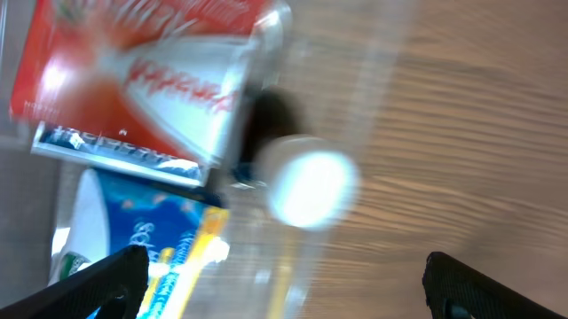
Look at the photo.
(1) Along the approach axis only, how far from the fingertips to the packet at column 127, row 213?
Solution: 0.061m
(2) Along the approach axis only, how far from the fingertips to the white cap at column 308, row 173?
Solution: 0.017m
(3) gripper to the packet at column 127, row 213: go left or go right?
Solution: left
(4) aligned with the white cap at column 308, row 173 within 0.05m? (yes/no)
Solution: yes
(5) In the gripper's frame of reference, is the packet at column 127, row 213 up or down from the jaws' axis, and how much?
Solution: down by 0.026m
